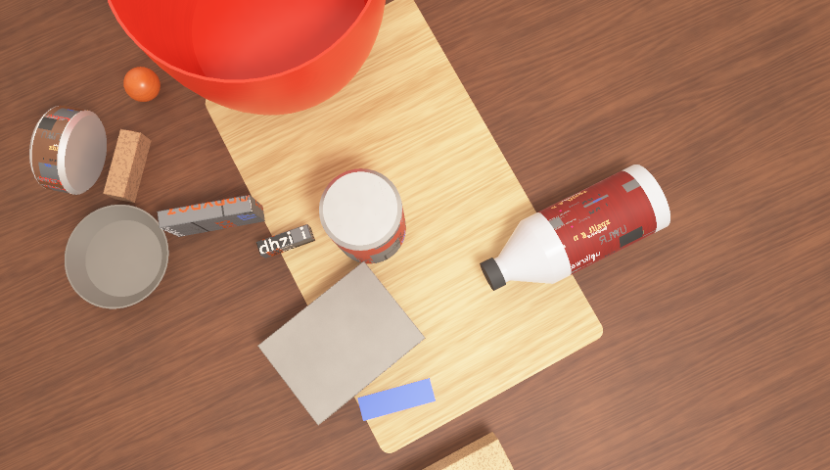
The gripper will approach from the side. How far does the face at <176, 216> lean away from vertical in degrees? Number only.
90
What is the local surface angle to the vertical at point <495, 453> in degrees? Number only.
90
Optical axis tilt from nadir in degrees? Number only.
9
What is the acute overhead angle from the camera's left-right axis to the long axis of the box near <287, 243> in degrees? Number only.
20
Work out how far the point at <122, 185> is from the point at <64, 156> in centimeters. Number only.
6
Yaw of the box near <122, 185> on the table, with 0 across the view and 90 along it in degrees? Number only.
79
